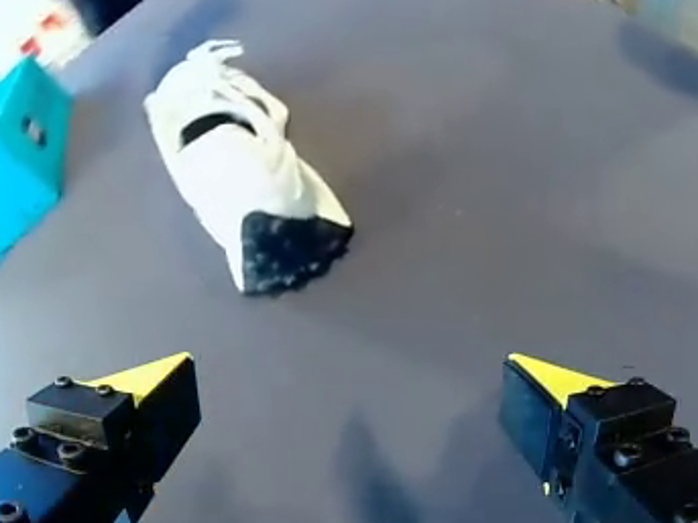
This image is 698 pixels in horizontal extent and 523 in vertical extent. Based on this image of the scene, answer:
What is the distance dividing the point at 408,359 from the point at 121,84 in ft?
2.146

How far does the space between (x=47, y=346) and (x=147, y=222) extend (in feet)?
0.578

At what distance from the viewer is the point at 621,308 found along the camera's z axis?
0.688ft

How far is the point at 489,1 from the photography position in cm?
37.7

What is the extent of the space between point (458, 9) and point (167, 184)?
0.357 meters

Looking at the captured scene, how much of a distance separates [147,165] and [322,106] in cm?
21.7

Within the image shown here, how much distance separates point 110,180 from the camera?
46.1 centimetres

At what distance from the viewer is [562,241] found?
24.2cm

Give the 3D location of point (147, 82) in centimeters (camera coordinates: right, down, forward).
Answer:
(-31.3, -26.5, 56.7)

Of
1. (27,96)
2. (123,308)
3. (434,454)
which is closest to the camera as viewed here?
(434,454)

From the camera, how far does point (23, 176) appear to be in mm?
442

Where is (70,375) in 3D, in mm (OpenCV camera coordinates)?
(-257, 116, 331)

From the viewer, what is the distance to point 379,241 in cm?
29.0

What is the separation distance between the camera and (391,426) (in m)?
0.230

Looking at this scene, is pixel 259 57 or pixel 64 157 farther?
pixel 64 157

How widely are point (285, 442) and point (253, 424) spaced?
0.087 feet

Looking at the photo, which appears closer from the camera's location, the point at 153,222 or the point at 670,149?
the point at 670,149

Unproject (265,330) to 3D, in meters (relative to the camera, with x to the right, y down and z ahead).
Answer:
(-0.056, 0.048, 0.287)

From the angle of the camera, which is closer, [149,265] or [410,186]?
[410,186]

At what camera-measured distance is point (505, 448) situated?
20.2cm

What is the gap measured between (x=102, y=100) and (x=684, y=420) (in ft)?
2.702

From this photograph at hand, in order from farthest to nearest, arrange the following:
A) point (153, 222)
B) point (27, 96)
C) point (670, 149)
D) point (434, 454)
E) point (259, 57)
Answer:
point (27, 96)
point (259, 57)
point (153, 222)
point (670, 149)
point (434, 454)

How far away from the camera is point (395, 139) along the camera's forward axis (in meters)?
0.329
